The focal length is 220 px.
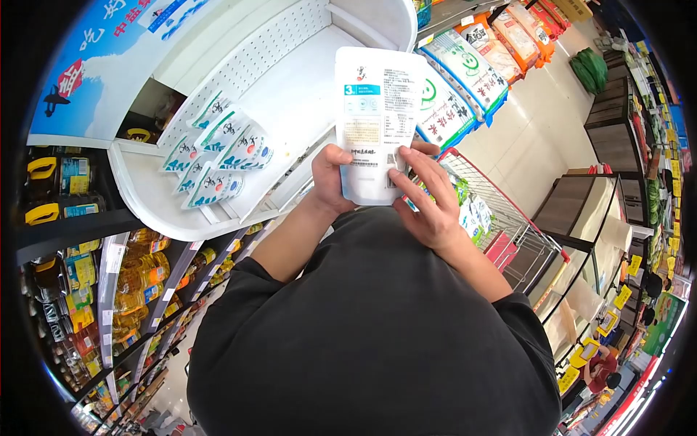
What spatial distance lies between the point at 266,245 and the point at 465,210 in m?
0.956

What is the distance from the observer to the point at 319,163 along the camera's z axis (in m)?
0.273

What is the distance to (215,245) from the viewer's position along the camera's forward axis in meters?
0.955

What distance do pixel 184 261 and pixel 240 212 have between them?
1.151 feet

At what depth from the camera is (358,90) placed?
231 mm

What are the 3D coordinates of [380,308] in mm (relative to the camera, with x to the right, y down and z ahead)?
(27, 99, 240)

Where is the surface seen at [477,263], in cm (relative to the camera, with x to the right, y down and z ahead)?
(21.1, 7.3, 34.4)

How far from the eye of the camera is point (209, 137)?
1.143 feet

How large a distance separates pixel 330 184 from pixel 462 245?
233mm

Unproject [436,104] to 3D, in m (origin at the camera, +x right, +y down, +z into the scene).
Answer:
(0.379, -0.559, 0.913)

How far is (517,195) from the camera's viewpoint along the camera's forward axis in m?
1.599

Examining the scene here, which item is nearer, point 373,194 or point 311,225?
point 373,194

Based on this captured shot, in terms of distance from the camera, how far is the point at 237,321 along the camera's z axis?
213 millimetres

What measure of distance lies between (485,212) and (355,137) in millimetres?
1061

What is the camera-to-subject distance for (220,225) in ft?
1.443

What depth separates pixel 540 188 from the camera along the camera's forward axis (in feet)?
5.332

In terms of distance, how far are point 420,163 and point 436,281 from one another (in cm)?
15.0

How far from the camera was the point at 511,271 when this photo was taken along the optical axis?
0.894 metres

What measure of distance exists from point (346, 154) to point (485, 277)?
1.038ft
